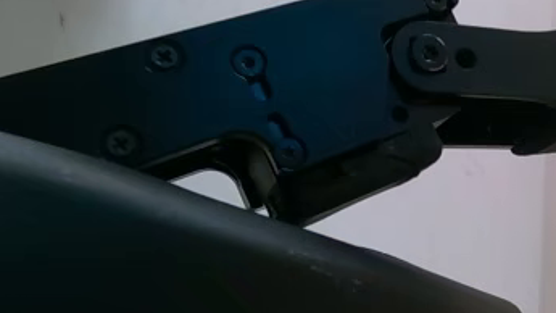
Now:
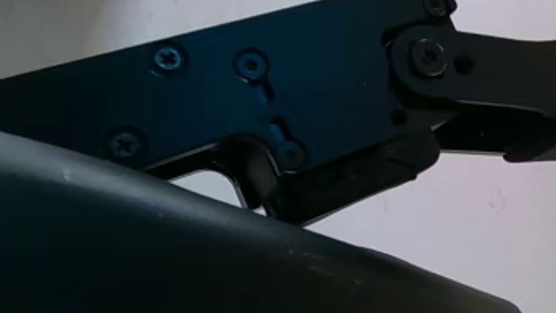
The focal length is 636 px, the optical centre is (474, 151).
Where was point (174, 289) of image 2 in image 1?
on the gripper
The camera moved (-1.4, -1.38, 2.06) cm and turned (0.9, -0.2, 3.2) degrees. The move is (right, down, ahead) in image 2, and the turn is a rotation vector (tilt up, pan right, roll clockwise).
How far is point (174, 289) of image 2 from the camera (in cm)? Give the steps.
Same point in image 1: it moves with the camera, so can't triangulate
Depth ~ 5.5 cm
